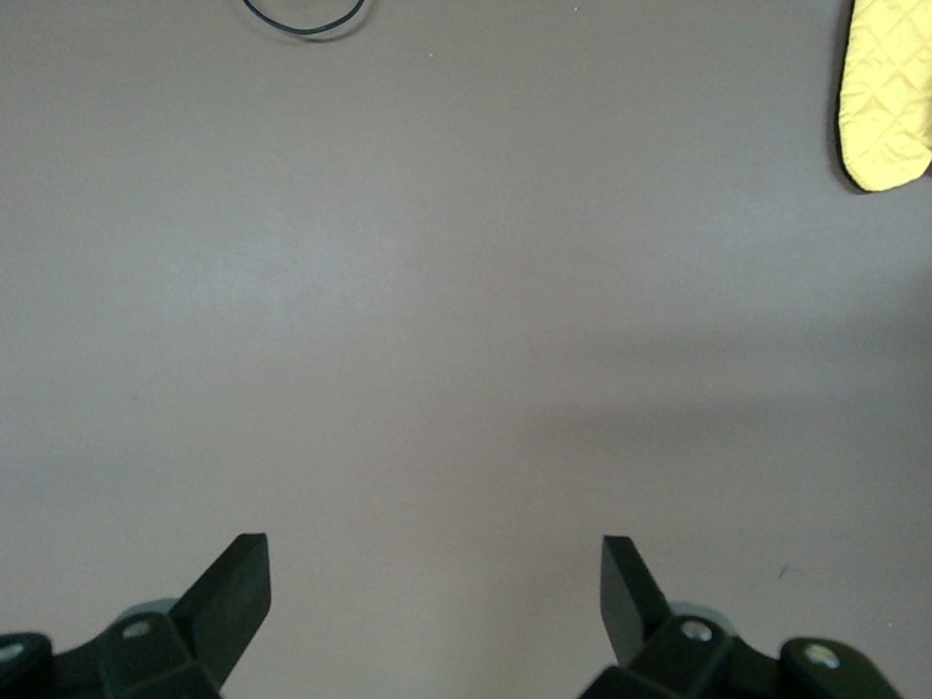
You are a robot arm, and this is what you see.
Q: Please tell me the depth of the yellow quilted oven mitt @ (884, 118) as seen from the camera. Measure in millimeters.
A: I'd estimate 574 millimetres.
